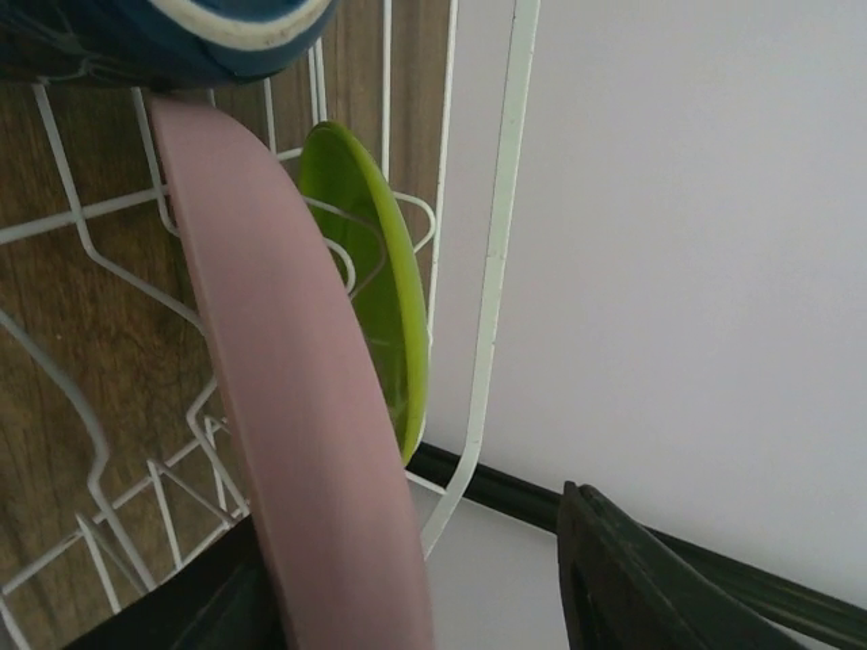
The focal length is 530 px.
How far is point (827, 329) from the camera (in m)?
0.390
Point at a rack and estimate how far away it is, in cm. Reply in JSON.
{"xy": [199, 429], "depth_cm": 26.6}
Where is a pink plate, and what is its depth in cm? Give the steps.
Position in the image: (300, 386)
Opposite edges: (221, 392), (367, 354)
Apparent size = sqrt((367 - 221)^2 + (392 - 354)^2) = 151 px
Real size: about 2.0 cm
Depth = focal length * real size / apparent size = 530 * 2.0 / 151 = 7.0 cm
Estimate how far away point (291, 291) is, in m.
0.071
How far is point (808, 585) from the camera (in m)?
0.473
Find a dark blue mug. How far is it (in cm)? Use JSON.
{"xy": [157, 44], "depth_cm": 8.1}
